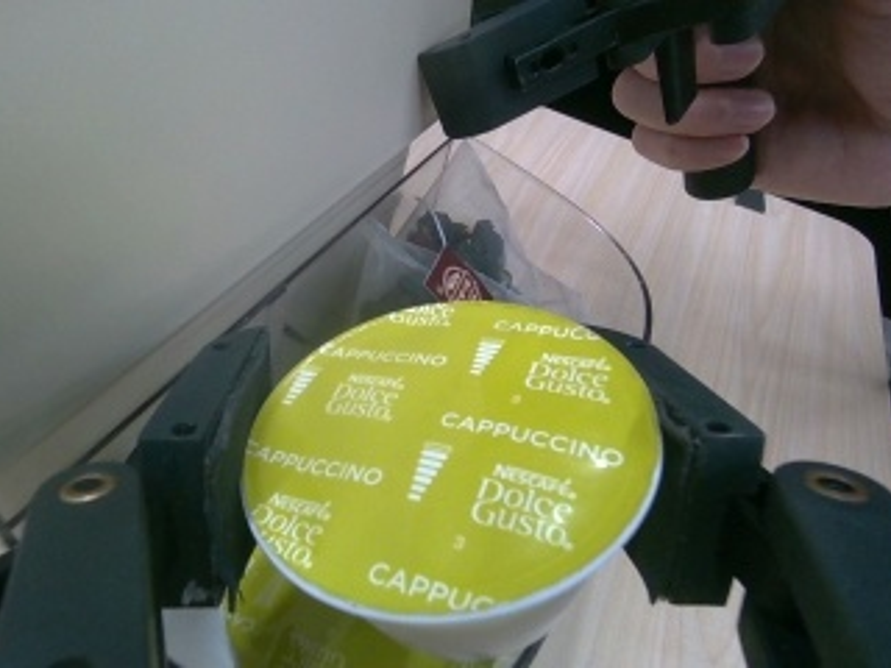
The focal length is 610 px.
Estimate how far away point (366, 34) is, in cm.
13.2
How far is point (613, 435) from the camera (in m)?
0.073
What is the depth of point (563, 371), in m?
0.083
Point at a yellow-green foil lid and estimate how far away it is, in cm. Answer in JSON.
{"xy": [452, 474], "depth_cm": 7.2}
